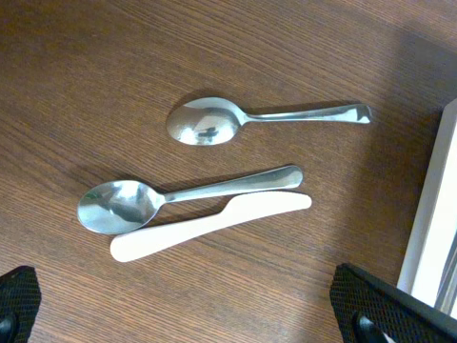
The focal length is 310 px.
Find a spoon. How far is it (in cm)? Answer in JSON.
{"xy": [120, 205], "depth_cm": 24.1}
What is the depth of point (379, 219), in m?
0.28
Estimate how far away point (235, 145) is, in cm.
27.6
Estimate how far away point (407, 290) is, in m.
0.24
